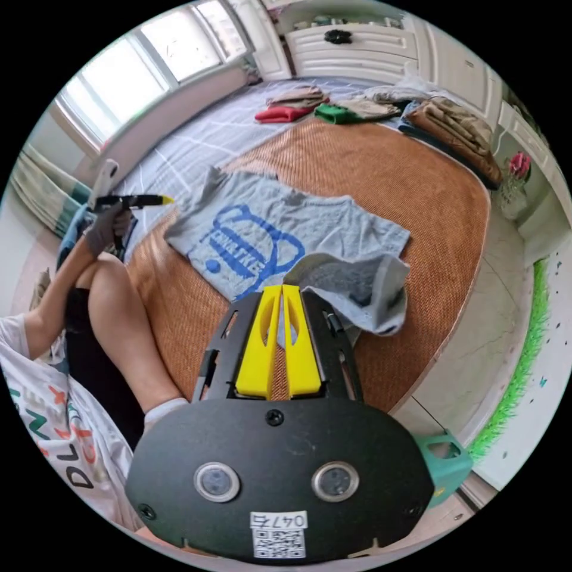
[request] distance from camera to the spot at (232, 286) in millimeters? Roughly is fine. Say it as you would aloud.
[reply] Two hundred ninety-one millimetres
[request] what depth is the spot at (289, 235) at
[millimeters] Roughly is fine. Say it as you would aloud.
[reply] Three hundred eleven millimetres
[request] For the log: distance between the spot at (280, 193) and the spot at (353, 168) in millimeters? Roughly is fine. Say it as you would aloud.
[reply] Two hundred fifteen millimetres
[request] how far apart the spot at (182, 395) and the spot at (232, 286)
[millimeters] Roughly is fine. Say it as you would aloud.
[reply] Two hundred forty-nine millimetres
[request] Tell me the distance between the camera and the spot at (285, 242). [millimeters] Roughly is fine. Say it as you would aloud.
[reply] Three hundred eight millimetres
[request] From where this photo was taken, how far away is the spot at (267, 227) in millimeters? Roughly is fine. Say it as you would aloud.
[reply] Three hundred twenty-eight millimetres
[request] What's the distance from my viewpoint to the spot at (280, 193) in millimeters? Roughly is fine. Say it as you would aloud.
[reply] Three hundred thirty-nine millimetres
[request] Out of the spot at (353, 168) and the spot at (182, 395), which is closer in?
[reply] The spot at (182, 395)
